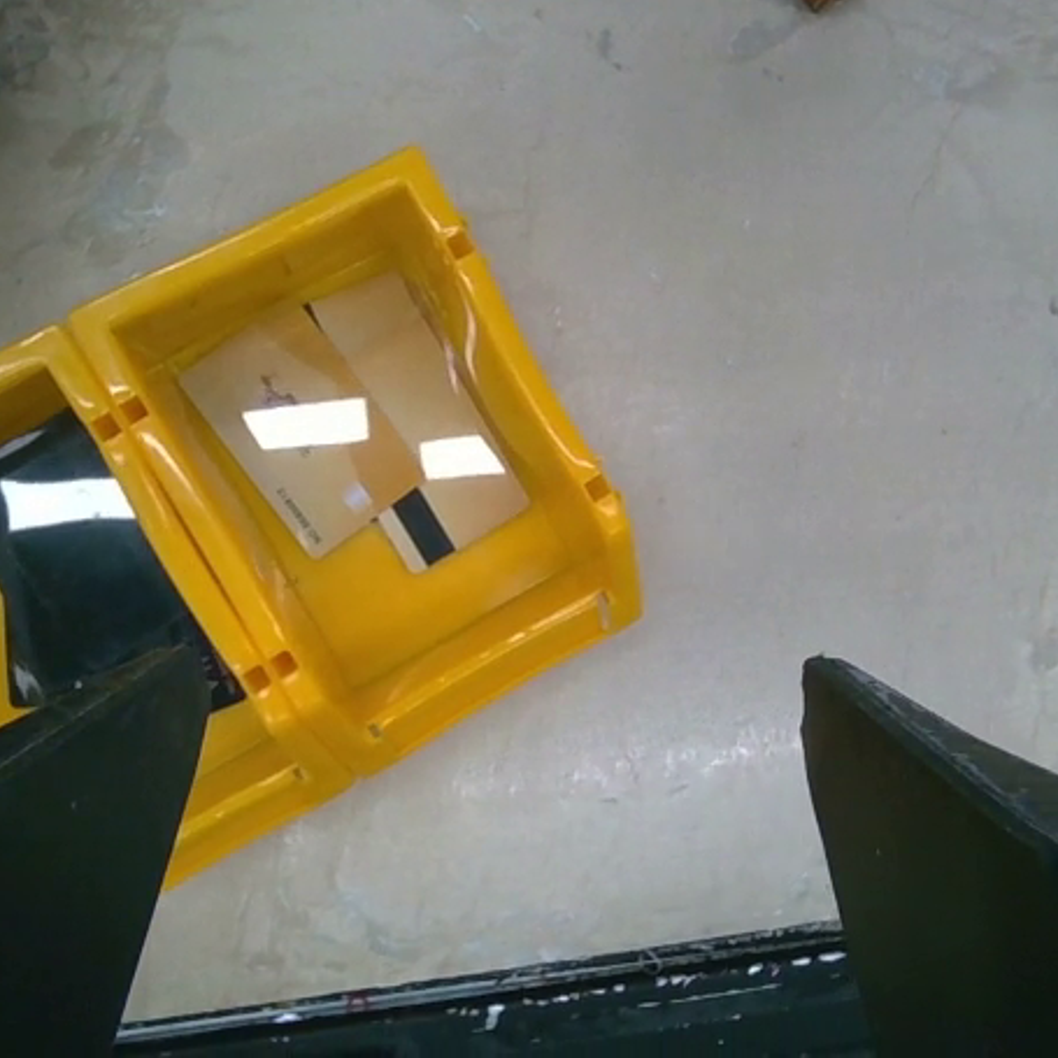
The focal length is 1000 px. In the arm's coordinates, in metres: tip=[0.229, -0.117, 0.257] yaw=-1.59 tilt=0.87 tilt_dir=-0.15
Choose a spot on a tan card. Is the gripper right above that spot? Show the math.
Tan card: at (287, 405)
Where the gripper would land: (427, 579)
Gap right in the picture ≈ -0.053 m
Gap up in the picture ≈ 0.065 m
Picture right, in the arm's axes = (cos(yaw), sin(yaw)) = (cos(-1.59), sin(-1.59)) = (-0.019, -1.000)
Picture up, in the arm's axes = (-sin(yaw), cos(yaw)) = (1.000, -0.019)
Move = gap right * picture right + gap up * picture up = -0.053 * (-0.019, -1.000) + 0.065 * (1.000, -0.019) = (0.066, 0.052) m
New position = tip + move = (0.229, -0.117) + (0.066, 0.052) = (0.295, -0.065) m
Length of the move = sqrt(0.066^2 + 0.052^2) = 0.084 m
Lined up (within 0.02 m)? 0.084 >= 0.02, so no
